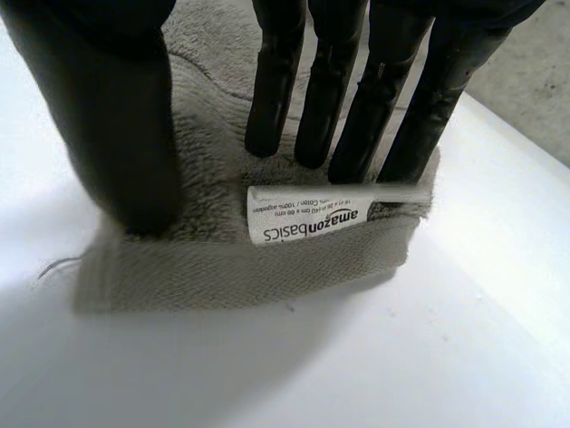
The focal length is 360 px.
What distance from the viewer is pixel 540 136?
58.6cm

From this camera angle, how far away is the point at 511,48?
1.909 feet

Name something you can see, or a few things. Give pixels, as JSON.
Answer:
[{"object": "label", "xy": [308, 216]}]

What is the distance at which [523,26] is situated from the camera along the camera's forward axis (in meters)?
0.566

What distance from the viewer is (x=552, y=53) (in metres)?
0.553

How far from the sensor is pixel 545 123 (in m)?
0.577

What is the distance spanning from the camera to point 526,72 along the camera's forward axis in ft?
1.895

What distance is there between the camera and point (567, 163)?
0.572 metres
